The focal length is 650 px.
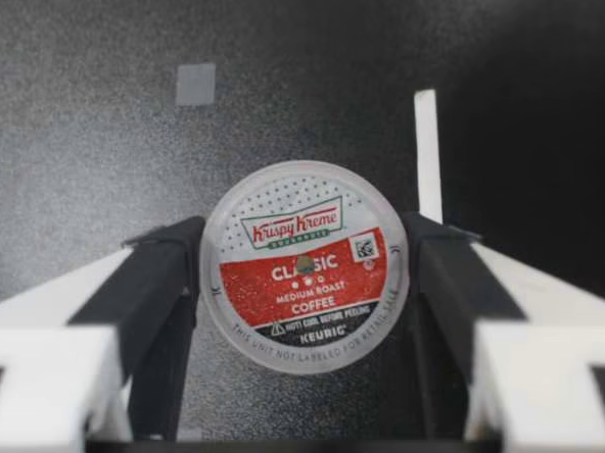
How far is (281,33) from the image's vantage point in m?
0.31

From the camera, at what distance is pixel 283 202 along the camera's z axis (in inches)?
4.75

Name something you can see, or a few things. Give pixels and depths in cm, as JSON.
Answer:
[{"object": "capsule", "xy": [305, 266], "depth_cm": 12.0}]

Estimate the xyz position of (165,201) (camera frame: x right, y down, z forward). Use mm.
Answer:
(-63, -11, 296)

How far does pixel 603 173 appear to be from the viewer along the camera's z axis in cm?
27.7

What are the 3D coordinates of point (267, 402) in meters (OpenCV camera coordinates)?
(-0.015, 0.073, 0.267)

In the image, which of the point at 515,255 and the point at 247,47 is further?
the point at 247,47

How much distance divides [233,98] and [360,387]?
0.14 metres

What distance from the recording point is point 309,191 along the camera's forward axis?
120 millimetres

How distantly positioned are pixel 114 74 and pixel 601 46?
0.23m

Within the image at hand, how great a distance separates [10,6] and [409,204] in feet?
0.75

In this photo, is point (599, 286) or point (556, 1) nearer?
point (599, 286)

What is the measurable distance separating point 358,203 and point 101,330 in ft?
0.20

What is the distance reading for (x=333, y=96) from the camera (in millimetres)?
301

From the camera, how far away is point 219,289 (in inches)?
4.76

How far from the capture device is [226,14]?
0.32 m

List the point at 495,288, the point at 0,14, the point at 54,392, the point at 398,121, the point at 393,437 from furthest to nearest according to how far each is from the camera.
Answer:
the point at 0,14 → the point at 398,121 → the point at 393,437 → the point at 495,288 → the point at 54,392

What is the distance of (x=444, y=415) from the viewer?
100 mm
